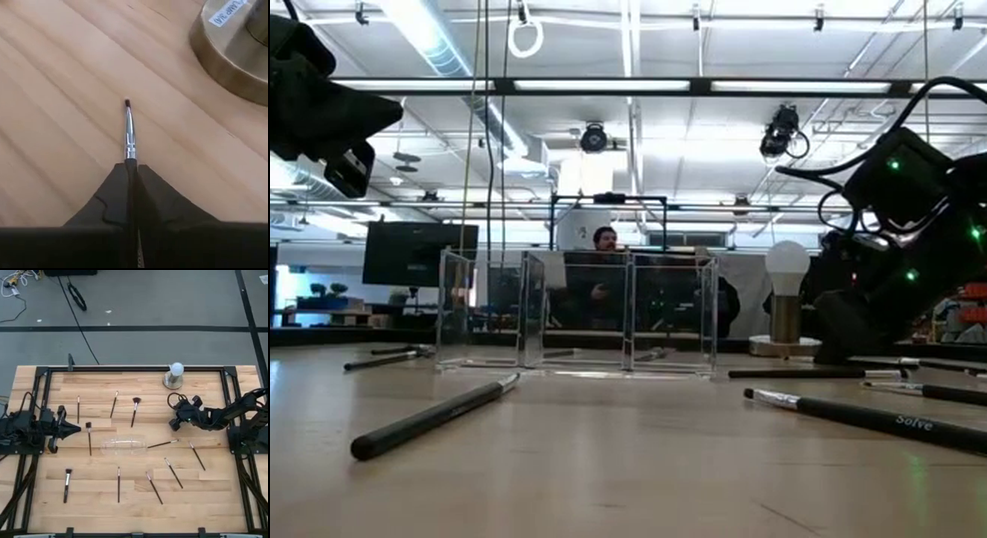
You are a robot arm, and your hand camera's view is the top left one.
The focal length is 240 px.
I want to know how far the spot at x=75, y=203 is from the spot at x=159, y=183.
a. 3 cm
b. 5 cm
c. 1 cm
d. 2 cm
a.
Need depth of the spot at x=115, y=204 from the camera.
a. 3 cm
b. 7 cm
b.
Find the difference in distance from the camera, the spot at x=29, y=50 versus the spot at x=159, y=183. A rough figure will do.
2 cm
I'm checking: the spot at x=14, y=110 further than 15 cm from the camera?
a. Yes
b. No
b.
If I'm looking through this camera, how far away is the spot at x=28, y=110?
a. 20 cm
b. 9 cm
b.
